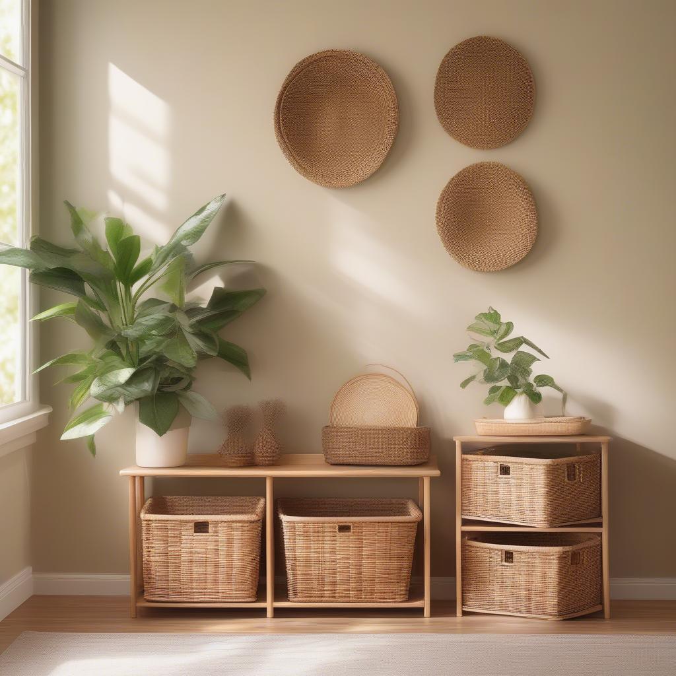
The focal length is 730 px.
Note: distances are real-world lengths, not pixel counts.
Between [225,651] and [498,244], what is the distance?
1905 mm

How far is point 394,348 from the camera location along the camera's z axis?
3.13 m

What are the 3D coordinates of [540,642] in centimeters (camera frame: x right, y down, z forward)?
(72, 108, 257)

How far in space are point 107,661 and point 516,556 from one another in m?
1.51

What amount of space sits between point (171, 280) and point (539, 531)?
1.81 metres

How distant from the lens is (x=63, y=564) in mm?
3154

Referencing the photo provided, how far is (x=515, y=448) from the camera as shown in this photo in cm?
309

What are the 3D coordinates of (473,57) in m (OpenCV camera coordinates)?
(0.57, -1.18, 3.06)

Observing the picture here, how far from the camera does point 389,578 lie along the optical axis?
2791 millimetres

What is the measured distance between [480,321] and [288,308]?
2.69 feet

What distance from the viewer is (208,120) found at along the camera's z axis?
3141 millimetres

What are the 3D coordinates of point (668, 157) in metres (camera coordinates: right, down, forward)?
(1.39, -0.76, 3.06)

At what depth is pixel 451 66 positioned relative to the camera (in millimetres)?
3062

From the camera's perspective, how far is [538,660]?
2.43 meters

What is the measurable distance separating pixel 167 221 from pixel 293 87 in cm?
79

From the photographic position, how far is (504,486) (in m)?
2.79

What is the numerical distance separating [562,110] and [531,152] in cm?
22

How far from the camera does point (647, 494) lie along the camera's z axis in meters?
3.08
